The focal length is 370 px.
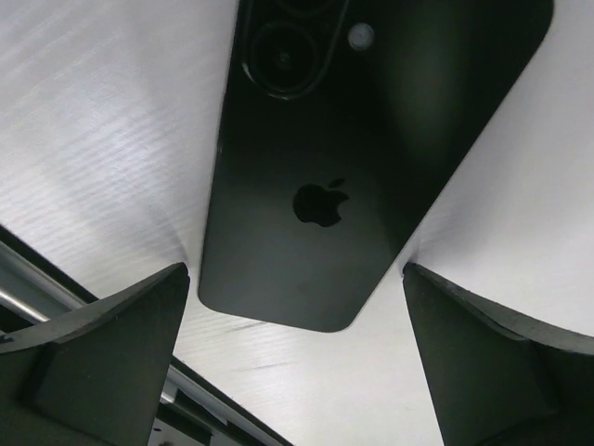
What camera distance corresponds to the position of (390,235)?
132 millimetres

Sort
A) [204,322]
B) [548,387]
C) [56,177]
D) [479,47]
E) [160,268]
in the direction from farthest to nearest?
1. [204,322]
2. [160,268]
3. [56,177]
4. [479,47]
5. [548,387]

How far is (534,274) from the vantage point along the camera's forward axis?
14.3 centimetres

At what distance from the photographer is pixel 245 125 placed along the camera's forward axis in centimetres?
10.6

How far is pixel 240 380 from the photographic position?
8.87 inches

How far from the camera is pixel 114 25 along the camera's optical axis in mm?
93

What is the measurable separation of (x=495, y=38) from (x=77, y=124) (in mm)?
121

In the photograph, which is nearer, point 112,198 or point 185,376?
point 112,198

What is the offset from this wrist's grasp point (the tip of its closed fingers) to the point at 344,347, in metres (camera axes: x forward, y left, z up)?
(0.041, -0.025, -0.044)

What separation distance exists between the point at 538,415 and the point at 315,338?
12.8 cm

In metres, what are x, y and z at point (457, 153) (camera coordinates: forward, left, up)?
(0.108, -0.047, 0.022)

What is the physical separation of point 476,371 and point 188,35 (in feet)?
0.365

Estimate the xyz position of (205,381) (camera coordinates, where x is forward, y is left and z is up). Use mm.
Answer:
(234, 60, -98)

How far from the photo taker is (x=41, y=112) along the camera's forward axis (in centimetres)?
11.2

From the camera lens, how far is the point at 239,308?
0.170 meters

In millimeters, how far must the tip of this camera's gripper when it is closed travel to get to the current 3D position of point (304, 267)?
5

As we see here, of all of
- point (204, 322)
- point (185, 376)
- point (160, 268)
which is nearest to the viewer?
point (160, 268)

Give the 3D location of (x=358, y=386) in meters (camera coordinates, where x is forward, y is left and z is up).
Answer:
(0.220, -0.036, -0.096)

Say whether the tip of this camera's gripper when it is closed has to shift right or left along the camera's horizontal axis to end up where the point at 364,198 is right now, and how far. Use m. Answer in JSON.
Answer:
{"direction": "right", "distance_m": 0.023}

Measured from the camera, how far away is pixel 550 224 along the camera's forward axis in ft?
0.413

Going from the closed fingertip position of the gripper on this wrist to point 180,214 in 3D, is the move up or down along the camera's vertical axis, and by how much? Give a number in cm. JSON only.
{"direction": "up", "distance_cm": 2.3}

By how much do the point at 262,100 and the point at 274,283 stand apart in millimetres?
80

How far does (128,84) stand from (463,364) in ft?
0.395

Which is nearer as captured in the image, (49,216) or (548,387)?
(548,387)

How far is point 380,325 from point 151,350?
106mm

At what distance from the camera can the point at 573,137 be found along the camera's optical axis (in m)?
0.104

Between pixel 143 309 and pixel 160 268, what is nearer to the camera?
pixel 143 309
